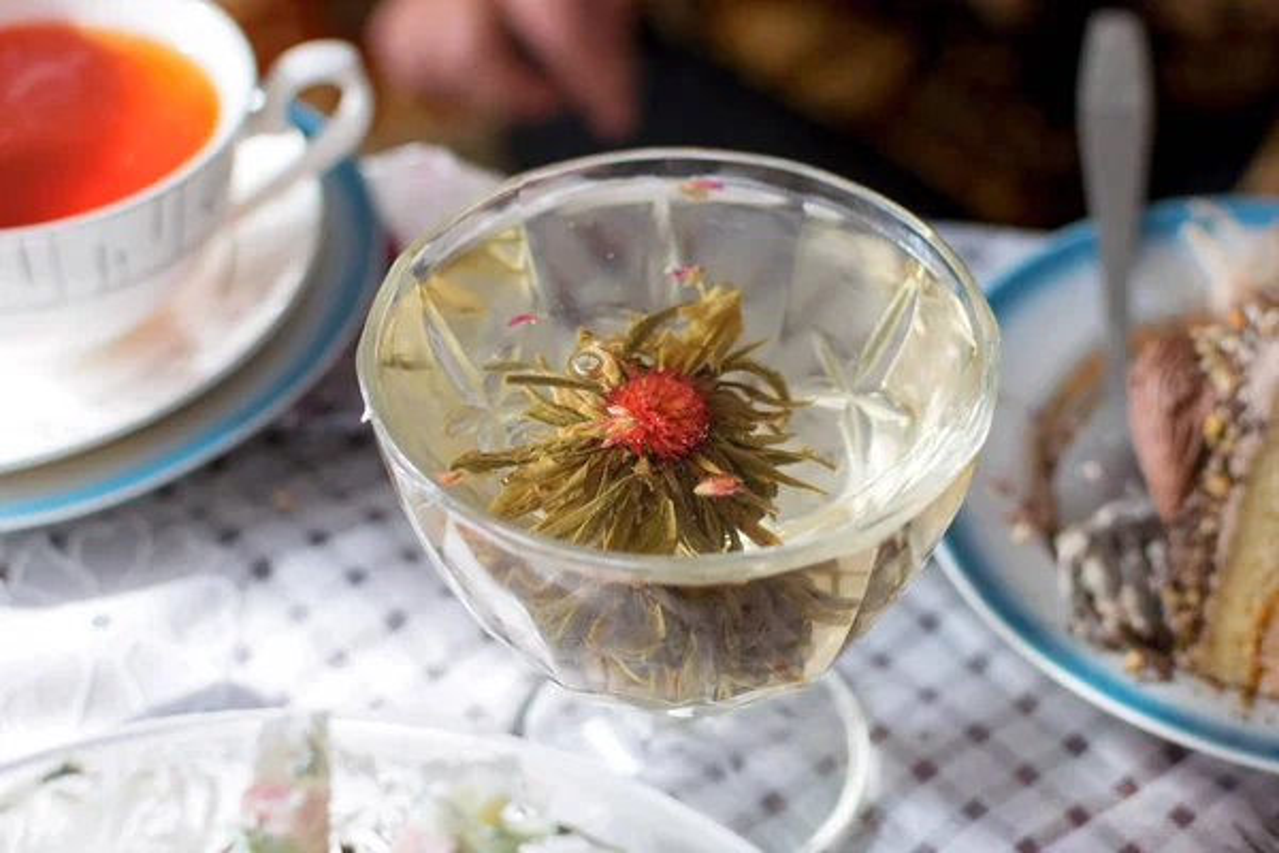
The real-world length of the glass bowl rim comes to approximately 9.4 cm.
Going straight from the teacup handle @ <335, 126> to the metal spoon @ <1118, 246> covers 16.3 cm.
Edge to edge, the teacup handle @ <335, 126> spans 2.4 cm.
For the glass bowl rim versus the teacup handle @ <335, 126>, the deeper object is the teacup handle.
